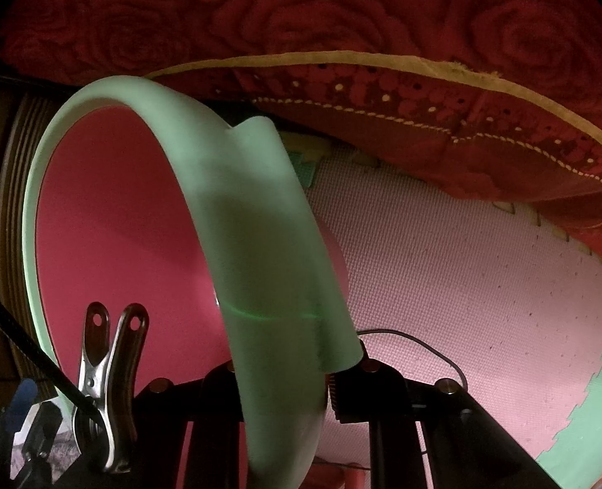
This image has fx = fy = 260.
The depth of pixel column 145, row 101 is 7 centimeters.
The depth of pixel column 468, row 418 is 5 centimeters.
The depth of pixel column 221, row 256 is 6 centimeters.
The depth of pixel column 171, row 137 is 7 centimeters.
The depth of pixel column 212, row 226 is 6 centimeters.
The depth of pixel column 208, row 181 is 7 centimeters.
